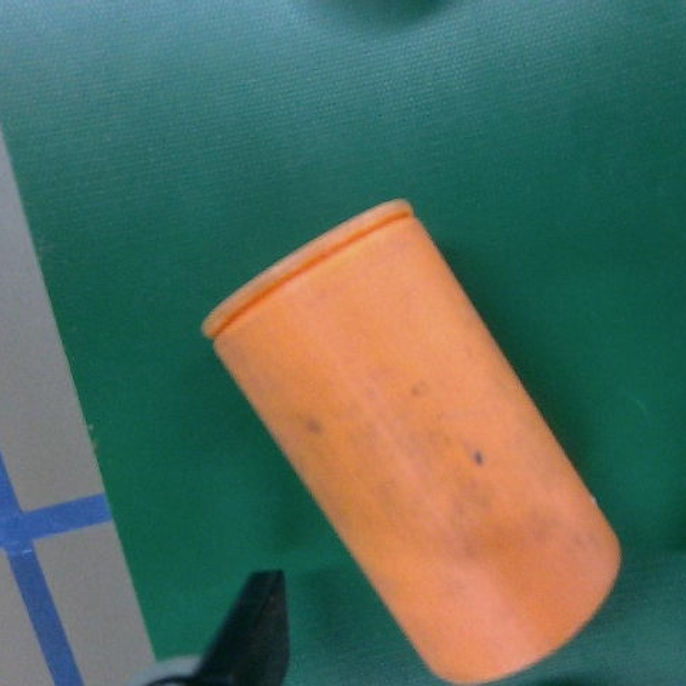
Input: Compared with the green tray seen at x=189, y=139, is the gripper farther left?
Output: no
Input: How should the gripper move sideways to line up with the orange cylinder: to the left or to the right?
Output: left
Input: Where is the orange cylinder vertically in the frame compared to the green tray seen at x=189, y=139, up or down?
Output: down
